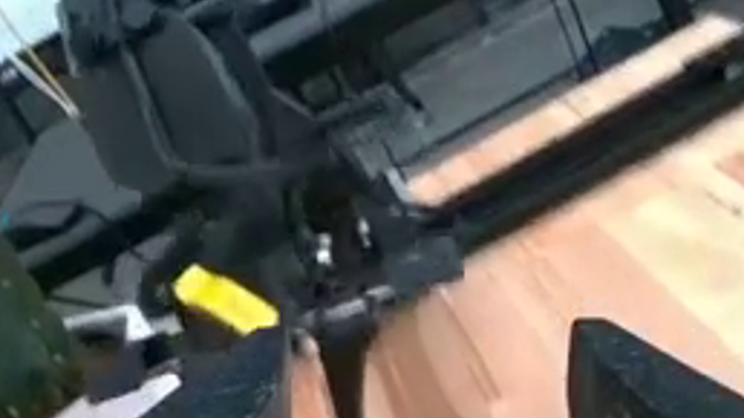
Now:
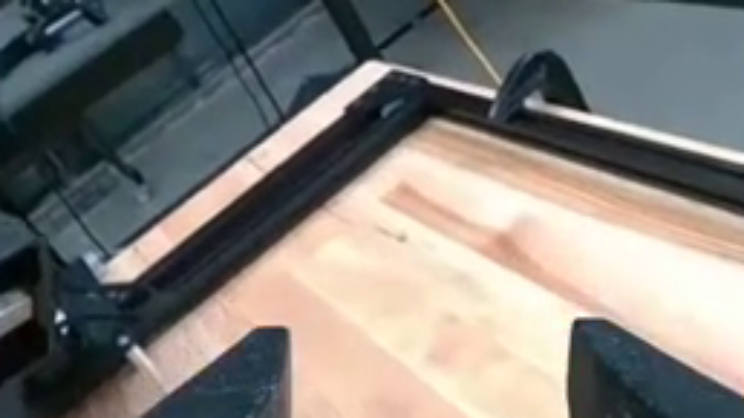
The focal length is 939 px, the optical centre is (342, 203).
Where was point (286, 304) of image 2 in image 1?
[595, 257]
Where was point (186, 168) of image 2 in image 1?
[468, 102]
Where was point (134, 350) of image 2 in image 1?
[432, 273]
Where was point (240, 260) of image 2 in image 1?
[549, 204]
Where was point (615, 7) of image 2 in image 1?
out of view
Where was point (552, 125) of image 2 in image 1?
out of view
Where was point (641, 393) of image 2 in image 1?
on the gripper
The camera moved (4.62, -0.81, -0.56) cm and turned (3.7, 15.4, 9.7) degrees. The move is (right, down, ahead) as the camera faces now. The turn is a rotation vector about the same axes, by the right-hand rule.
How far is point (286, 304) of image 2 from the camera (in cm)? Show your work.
In image 1: (595, 257)
Lens distortion: small
Corrected for the turn = (595, 257) rotated by (-3.7, -15.4, -9.7) degrees = (349, 294)
Parallax in x = 349 - 286 = 63 px
Pixels from centre = 349 - 342 = 7 px
Depth = (focal length * move right - pixels from centre * move ahead) / parallax = (939 * 4.62 - 7 * (-0.56)) / 63 = (4338.18 - (-3.92)) / 63 = 4342.1 / 63 = 68.9 cm
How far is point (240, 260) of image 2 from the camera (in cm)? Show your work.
In image 1: (549, 204)
Lens distortion: small
Corrected for the turn = (549, 204) rotated by (-3.7, -15.4, -9.7) degrees = (297, 251)
Parallax in x = 297 - 240 = 57 px
Pixels from centre = 297 - 342 = -45 px
Depth = (focal length * move right - pixels from centre * move ahead) / parallax = (939 * 4.62 - (-45) * (-0.56)) / 57 = (4338.18 - 25.2) / 57 = 4312.98 / 57 = 75.7 cm
